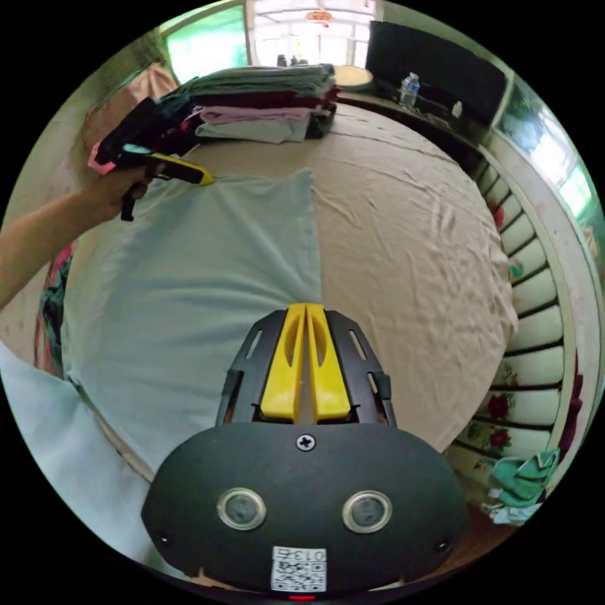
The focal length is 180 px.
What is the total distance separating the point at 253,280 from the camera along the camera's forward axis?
186 mm

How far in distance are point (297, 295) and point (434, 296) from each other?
0.169 metres

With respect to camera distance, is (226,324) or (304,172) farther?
(304,172)

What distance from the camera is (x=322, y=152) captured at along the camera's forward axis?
0.274 metres

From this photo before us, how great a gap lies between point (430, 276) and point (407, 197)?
15.5 cm

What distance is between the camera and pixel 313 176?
24.6 centimetres

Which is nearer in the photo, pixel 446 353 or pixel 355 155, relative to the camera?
pixel 446 353

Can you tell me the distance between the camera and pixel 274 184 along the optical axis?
0.232m

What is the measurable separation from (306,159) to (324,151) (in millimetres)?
55

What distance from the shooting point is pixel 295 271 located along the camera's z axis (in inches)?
7.53

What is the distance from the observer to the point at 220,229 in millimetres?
210

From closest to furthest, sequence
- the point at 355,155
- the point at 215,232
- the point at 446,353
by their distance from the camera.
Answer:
the point at 446,353
the point at 215,232
the point at 355,155

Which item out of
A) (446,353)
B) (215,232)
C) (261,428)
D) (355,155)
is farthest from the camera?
(355,155)

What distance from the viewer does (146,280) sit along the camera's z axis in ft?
0.628

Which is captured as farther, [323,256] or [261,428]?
[323,256]

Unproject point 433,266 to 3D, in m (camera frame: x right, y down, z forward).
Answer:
(0.175, -0.054, 0.195)

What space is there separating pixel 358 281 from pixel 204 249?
0.197 metres

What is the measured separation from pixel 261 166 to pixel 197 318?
0.286 meters

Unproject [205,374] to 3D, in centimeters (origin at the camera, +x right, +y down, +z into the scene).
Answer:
(-10.1, 7.0, 15.8)

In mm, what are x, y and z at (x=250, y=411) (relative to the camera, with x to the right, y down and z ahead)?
(-20, 39, 57)

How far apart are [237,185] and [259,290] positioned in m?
0.196

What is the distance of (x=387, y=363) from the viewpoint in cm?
16.2

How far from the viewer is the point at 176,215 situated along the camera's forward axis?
0.739 feet
